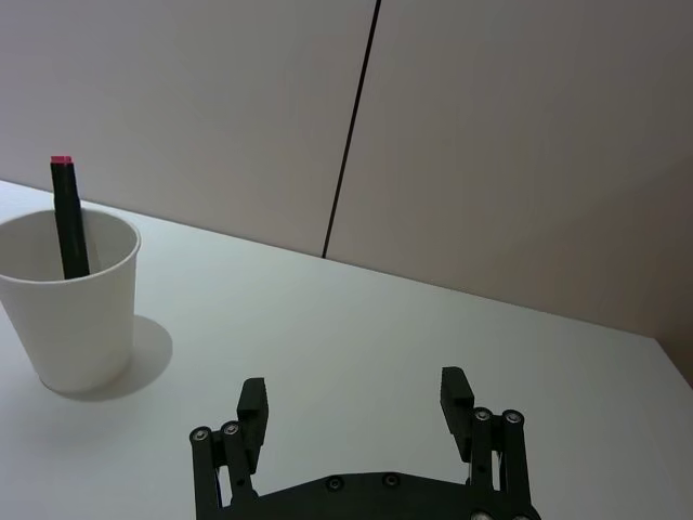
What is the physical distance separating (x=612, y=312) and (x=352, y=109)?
1.300 feet

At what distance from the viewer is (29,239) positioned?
28.8 centimetres

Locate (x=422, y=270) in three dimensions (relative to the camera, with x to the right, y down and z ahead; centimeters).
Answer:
(9.6, 1.2, 52.1)

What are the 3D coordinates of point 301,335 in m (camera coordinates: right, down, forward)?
(-0.041, 0.072, 0.413)

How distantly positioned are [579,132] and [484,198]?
0.108m

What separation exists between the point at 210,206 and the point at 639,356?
21.15 inches

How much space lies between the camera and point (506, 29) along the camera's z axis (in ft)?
1.215

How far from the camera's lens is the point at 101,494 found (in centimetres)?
26.4

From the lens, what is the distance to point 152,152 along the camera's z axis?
0.479m

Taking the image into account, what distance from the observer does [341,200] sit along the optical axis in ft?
1.588

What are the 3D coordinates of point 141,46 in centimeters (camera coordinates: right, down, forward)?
(-20.0, -21.1, 41.6)

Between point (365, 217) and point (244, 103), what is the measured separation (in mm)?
178

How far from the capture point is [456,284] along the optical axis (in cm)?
52.5

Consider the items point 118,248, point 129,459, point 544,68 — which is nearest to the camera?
point 129,459

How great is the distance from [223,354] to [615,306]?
457mm

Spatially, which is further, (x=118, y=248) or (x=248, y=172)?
(x=248, y=172)

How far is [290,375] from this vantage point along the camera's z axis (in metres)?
0.371

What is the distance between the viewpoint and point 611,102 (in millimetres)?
390

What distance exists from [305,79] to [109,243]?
0.237 metres

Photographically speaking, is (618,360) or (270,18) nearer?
(270,18)

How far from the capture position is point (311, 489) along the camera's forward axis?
108 mm

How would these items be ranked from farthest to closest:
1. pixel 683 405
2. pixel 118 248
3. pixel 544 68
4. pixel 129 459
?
1. pixel 683 405
2. pixel 544 68
3. pixel 118 248
4. pixel 129 459

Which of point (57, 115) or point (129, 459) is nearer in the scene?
point (129, 459)
